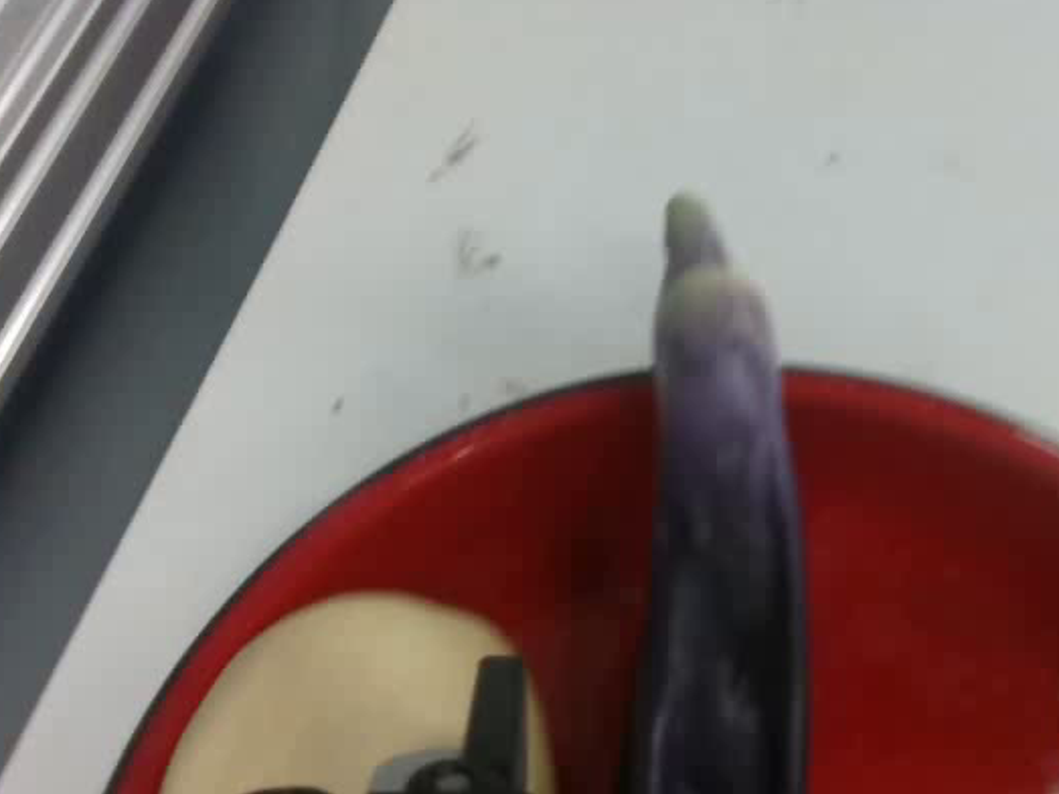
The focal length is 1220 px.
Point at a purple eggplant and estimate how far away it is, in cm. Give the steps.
Pixel: (719, 736)
Edge pixels: (655, 536), (801, 543)
Size in the image = sqrt((801 - 655)^2 + (543 - 536)^2) = 146 px
Real size ≈ 2.6 cm
Distance = focal length * real size / size in the image = 1220 * 2.6 / 146 = 21.7 cm
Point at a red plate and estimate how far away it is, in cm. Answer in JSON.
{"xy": [981, 560], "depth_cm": 25.6}
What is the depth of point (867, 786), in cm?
25.1
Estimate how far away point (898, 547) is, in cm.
26.3
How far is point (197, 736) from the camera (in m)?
0.212
